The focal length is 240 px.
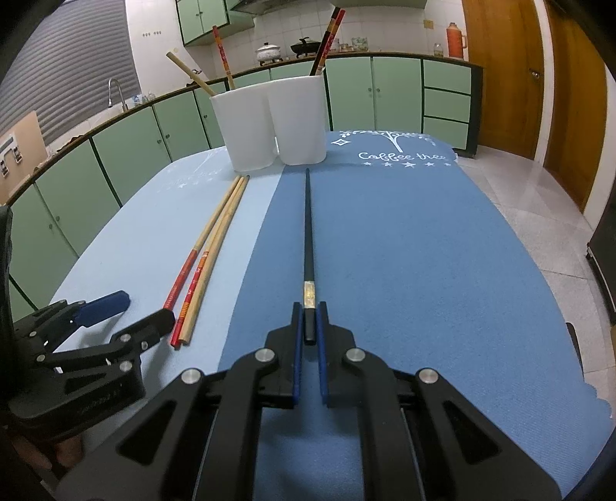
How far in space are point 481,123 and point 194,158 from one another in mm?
2467

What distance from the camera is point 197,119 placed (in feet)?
4.98

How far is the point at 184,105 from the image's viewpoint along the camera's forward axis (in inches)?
53.40

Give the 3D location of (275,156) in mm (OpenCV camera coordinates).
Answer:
(-50, -142, 329)

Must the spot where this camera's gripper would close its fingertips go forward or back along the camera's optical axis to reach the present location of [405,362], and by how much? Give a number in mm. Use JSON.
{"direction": "back", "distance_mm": 20}

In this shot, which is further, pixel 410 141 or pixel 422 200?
pixel 410 141

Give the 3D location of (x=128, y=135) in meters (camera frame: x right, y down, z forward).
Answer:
(-1.129, -0.729, 1.014)

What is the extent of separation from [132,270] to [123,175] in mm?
1402

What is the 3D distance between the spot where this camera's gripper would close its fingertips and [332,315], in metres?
0.02

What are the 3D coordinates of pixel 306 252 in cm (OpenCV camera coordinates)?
(-0.2, 0.0, 16.8)

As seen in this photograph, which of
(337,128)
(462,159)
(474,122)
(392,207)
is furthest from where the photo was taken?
(337,128)

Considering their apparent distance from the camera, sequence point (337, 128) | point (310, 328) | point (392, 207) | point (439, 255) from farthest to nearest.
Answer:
point (337, 128)
point (392, 207)
point (439, 255)
point (310, 328)

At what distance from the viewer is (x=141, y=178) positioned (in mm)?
1202

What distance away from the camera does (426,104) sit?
4.341 feet

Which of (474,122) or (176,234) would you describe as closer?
(176,234)

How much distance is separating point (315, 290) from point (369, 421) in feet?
0.36

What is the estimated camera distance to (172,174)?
0.39 m

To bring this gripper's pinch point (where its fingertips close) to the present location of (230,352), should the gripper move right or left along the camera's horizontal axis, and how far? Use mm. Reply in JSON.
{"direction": "left", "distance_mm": 48}

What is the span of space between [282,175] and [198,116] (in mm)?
1796

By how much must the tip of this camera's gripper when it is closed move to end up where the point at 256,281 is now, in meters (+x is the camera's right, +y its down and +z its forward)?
(-0.039, -0.015, 0.037)

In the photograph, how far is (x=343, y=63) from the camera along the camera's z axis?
1319 millimetres

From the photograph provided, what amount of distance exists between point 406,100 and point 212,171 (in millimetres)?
1660

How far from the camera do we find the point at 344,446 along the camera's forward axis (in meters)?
0.08

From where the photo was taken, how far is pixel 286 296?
0.15m

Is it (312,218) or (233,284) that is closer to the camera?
(233,284)

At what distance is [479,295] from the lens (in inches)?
5.05

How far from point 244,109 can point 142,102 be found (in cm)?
211.8
